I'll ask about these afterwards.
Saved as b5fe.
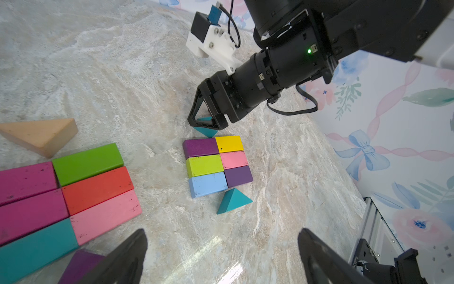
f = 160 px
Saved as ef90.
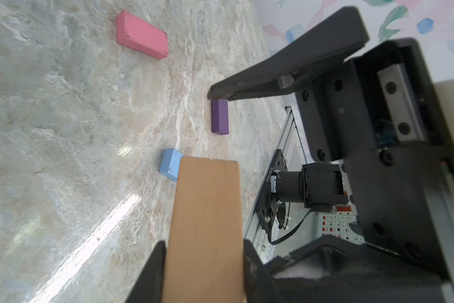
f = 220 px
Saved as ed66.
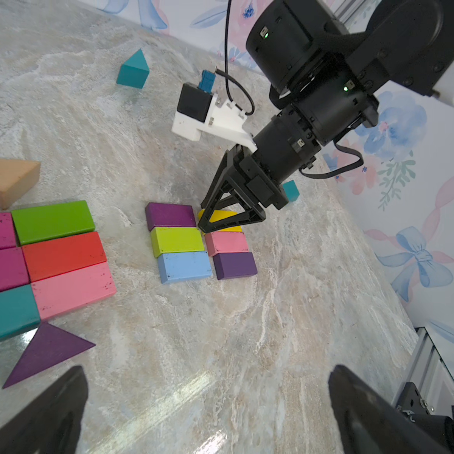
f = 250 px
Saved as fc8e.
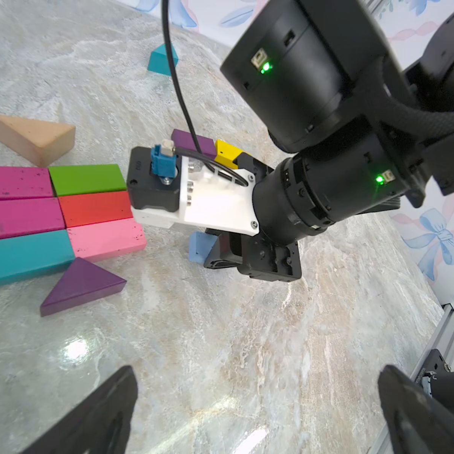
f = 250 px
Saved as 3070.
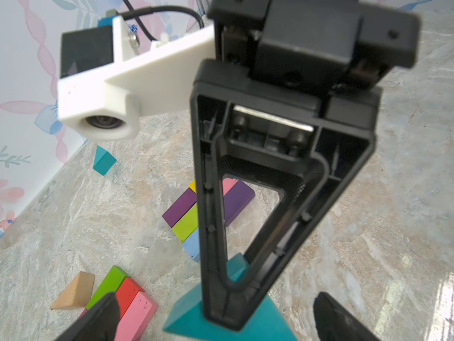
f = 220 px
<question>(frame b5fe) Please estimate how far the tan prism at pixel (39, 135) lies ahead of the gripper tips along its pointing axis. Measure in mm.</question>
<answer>Roughly 84 millimetres.</answer>
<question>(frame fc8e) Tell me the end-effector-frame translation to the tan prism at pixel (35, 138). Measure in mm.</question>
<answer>Looks like 195 millimetres left, 56 millimetres up and 169 millimetres forward.</answer>
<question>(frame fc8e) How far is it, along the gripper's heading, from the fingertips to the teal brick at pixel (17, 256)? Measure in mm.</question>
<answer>Estimated 100 millimetres.</answer>
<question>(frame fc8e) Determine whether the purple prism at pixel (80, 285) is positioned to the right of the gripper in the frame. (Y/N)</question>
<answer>N</answer>
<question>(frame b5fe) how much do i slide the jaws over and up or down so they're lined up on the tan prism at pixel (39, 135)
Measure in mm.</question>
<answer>Shift it 185 millimetres left and 24 millimetres up.</answer>
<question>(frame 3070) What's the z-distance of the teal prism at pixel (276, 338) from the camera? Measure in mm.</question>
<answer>Maybe 108 millimetres.</answer>
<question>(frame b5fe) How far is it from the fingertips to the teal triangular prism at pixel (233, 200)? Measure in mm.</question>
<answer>Around 156 millimetres to the teal triangular prism at pixel (233, 200).</answer>
